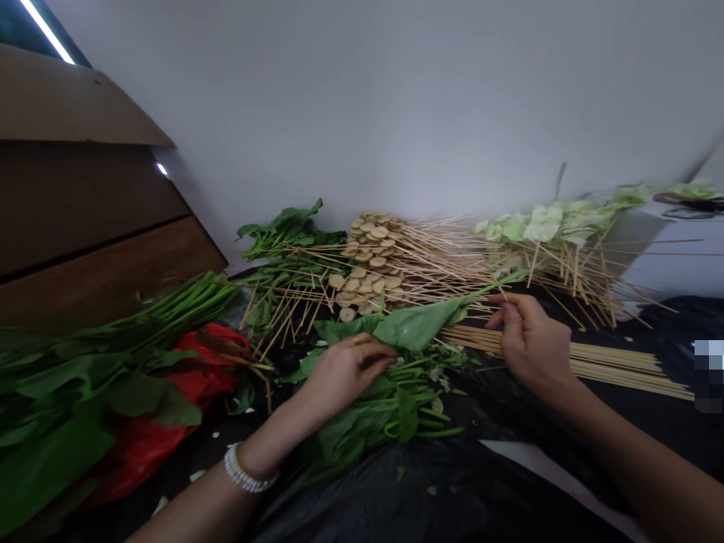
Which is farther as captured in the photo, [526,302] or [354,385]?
[354,385]

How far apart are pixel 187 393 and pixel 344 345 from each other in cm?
21.9

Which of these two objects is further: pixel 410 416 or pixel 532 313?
pixel 410 416

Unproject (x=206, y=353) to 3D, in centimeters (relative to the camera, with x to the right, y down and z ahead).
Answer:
(-22.3, 15.7, 36.4)

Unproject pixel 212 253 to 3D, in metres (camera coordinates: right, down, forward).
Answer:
(-0.394, -0.064, 0.676)

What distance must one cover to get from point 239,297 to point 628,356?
67.5 centimetres

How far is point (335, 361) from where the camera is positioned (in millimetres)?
261

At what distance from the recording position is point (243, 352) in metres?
0.372

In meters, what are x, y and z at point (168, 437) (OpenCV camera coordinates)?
(-0.203, 0.234, 0.268)

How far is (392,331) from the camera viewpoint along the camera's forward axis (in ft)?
0.835

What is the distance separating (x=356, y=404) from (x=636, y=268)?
51.7 centimetres

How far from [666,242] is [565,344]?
1.101ft

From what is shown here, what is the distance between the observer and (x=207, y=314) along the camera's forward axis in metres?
0.464

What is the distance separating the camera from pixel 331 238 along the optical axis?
60.2 centimetres

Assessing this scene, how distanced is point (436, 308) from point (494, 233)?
0.338 m

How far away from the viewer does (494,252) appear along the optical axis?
552mm

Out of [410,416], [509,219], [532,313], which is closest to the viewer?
[532,313]

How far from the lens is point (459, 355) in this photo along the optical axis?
34.3 cm

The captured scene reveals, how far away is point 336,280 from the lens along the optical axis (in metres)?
0.437

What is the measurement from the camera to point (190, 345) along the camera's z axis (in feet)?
1.254

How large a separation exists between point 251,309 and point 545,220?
23.66 inches

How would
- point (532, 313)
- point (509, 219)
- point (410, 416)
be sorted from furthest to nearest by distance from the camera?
point (509, 219) → point (410, 416) → point (532, 313)

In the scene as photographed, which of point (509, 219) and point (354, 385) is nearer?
point (354, 385)
